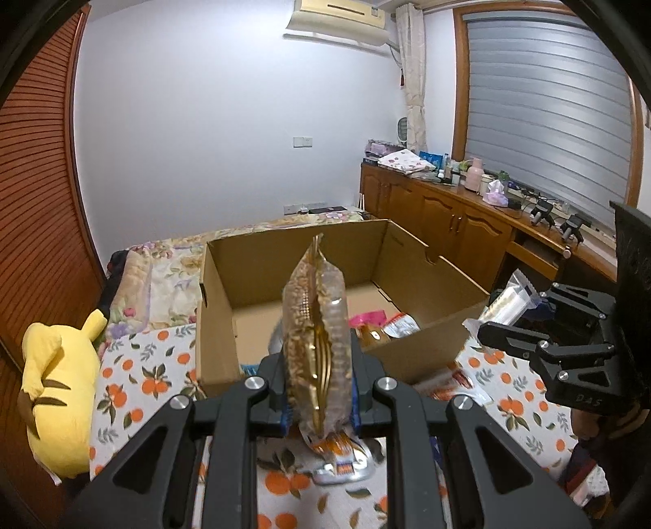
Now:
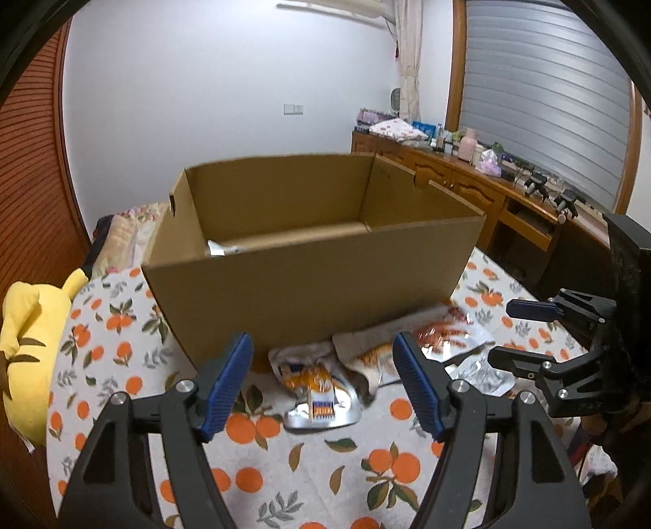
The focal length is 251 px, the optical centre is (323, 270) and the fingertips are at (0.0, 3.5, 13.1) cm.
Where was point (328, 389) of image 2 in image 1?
[348, 452]
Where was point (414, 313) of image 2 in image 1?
[422, 382]
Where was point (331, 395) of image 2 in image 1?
[351, 456]
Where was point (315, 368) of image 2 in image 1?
[338, 435]
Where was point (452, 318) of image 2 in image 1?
[455, 383]
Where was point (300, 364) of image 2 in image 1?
[325, 432]
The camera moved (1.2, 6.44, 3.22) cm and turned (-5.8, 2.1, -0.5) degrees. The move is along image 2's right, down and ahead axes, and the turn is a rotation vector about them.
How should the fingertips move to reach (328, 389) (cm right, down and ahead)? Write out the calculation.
In image 1: (348, 452)
Lens distortion: too large to triangulate
Depth ≈ 18.7 cm
Right of the camera ≈ 0.4 cm
Down from the camera ≈ 9.7 cm
From the fingertips = (right, down, depth) − fingertips = (0.4, 9.7, 18.7) − (0.0, 3.5, 13.1) = (0.4, 6.2, 5.6) cm
Would the fingertips close on that exact spot? no
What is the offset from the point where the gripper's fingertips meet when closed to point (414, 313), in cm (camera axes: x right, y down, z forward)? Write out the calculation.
In image 1: (422, 382)
Lens distortion: too large to triangulate
Depth ≈ 26.6 cm
Right of the camera ≈ 10.2 cm
Down from the camera ≈ 4.8 cm
From the fingertips = (right, down, depth) − fingertips = (10.2, 4.8, 26.6) − (0.0, 3.5, 13.1) = (10.2, 1.3, 13.5) cm
Would the fingertips close on that exact spot? no
